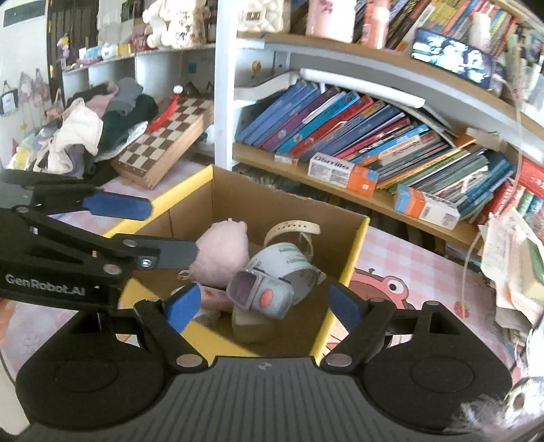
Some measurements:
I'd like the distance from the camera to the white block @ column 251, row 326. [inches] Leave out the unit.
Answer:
9.7
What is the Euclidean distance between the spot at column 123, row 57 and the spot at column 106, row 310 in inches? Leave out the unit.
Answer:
37.1
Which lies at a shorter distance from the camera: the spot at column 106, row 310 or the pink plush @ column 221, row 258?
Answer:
spot at column 106, row 310
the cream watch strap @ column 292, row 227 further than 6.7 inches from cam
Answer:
yes
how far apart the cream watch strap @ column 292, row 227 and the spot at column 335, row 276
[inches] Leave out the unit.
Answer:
4.2
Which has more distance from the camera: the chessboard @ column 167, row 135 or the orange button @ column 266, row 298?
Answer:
chessboard
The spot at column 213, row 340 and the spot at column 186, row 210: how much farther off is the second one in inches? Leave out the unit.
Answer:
7.2
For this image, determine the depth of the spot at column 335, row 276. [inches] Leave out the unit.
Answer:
14.0
